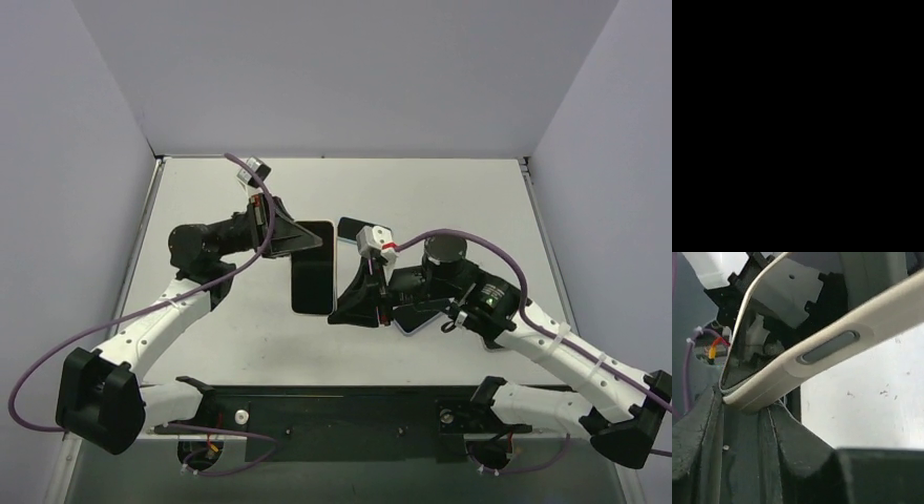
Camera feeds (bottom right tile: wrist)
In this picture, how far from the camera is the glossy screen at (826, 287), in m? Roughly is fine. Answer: Depth: 0.12 meters.
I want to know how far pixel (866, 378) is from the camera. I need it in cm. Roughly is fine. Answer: 50 centimeters.
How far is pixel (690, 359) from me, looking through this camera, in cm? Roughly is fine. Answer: Close to 58 centimeters.
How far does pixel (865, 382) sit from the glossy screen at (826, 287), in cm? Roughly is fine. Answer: 39 centimeters or so.
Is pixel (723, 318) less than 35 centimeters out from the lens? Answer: Nope
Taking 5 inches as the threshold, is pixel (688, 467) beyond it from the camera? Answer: Nope
